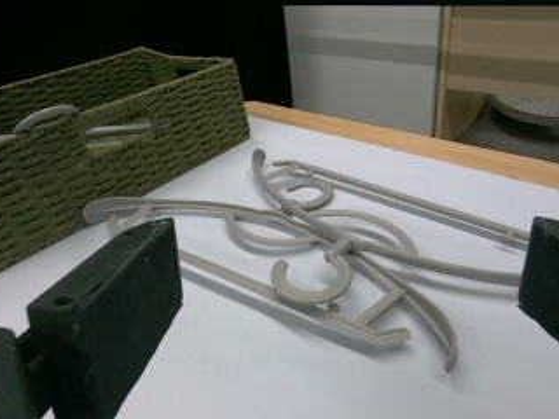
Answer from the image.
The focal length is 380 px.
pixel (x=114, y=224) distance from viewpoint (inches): 17
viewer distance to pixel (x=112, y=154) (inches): 18
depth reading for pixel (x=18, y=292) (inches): 15
